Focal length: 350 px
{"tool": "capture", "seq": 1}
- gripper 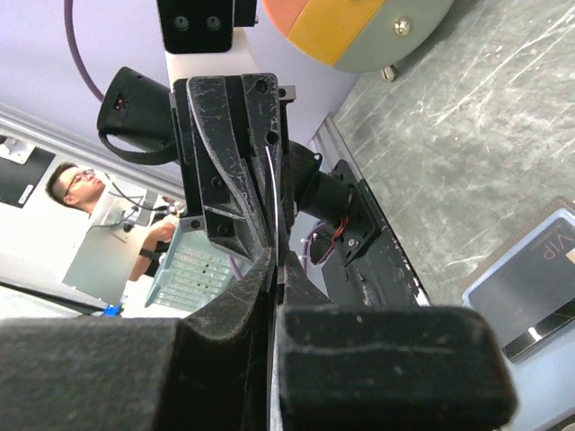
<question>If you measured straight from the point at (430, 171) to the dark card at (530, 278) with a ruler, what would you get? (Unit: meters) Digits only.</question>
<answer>0.180</answer>
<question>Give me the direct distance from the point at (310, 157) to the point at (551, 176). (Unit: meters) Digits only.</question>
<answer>0.267</answer>
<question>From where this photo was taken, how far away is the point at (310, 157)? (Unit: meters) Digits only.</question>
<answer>0.461</answer>
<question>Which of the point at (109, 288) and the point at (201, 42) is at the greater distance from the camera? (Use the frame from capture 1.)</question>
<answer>point at (109, 288)</answer>
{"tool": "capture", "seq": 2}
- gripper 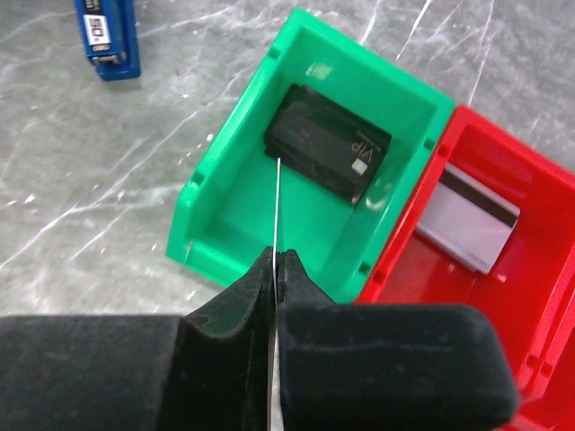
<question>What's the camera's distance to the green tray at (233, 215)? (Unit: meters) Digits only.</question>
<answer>0.282</answer>
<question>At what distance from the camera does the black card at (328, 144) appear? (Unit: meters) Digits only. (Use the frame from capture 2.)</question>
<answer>0.284</answer>
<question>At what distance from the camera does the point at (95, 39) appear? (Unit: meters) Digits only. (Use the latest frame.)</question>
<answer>0.247</answer>
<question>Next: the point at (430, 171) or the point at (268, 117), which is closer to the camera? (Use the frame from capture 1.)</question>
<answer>point at (268, 117)</answer>
